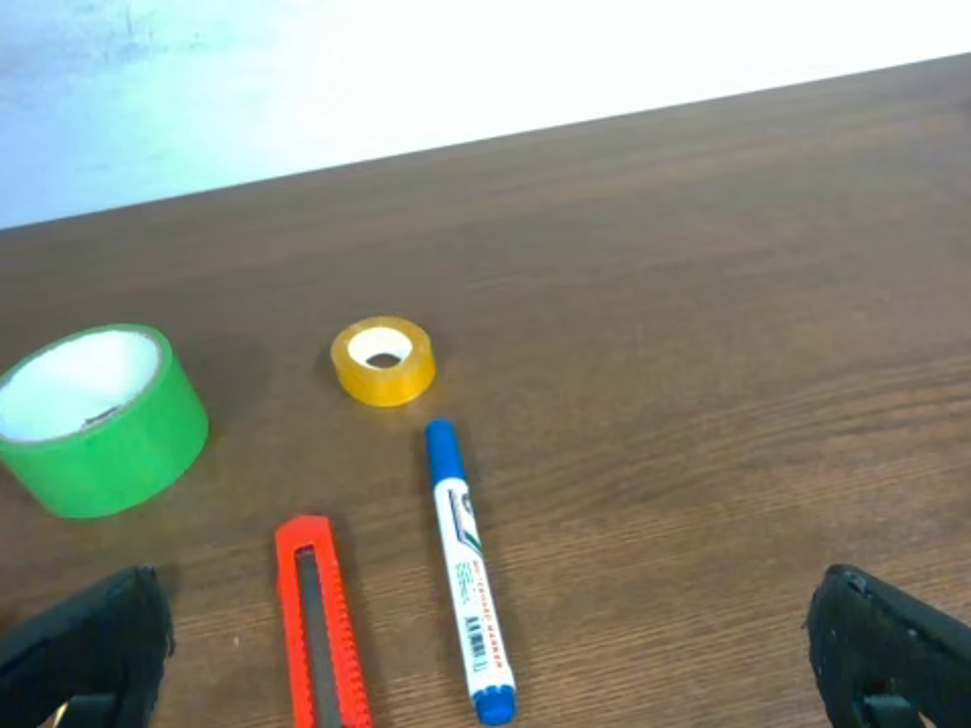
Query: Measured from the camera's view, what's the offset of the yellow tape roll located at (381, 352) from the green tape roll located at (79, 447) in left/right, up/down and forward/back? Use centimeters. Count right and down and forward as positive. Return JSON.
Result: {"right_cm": 12, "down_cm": -4, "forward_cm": 9}
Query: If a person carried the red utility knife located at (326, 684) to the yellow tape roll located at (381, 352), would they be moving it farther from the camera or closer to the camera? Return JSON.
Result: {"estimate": "farther"}
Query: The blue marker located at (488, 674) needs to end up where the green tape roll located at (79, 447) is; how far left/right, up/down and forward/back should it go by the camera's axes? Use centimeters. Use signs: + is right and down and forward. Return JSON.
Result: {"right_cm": -18, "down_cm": -7, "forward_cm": 6}
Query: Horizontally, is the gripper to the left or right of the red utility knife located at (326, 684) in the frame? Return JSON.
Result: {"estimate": "right"}
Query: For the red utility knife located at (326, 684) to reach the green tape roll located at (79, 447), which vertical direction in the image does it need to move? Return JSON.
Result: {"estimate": "up"}
